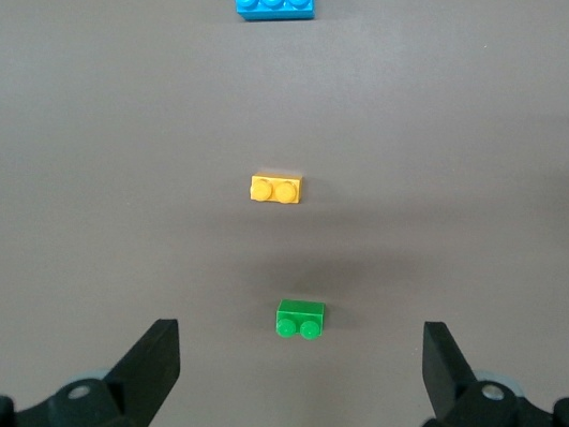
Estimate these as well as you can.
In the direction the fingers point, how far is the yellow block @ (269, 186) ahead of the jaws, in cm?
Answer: approx. 36.7 cm
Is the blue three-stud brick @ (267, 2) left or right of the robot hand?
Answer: left
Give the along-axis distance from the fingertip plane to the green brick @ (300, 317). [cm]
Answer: approx. 38.4 cm
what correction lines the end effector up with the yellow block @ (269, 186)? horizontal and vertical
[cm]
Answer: left by 6.6 cm, up by 1.5 cm
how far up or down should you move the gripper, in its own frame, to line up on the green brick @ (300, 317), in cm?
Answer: down by 16.5 cm
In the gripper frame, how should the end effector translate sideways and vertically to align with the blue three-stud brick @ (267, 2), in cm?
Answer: left by 6.6 cm, up by 24.0 cm
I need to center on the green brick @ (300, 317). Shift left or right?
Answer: left
